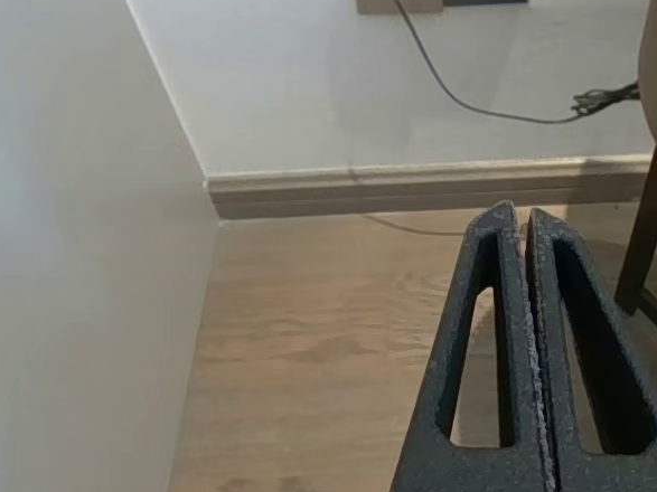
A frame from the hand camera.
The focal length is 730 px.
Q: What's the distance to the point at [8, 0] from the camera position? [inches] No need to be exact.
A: about 22 in
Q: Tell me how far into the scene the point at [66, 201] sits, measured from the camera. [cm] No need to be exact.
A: about 61 cm
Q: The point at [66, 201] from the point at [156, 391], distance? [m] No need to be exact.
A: about 0.23 m
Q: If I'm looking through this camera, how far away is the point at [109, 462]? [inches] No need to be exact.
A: about 26 in
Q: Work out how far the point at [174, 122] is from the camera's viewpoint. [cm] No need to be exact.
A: about 83 cm
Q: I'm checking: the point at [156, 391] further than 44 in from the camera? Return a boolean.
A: false
